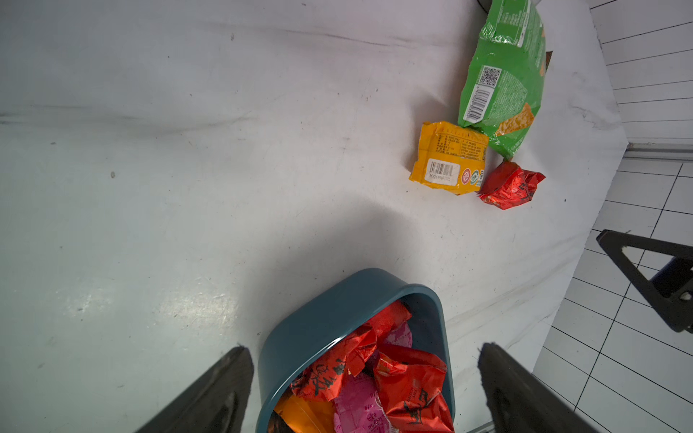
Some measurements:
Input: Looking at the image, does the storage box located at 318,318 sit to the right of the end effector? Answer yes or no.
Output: No
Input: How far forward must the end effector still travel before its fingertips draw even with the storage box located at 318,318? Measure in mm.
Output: About 69 millimeters
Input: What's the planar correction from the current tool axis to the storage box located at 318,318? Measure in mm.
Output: 25 millimeters to the left; 60 millimeters down
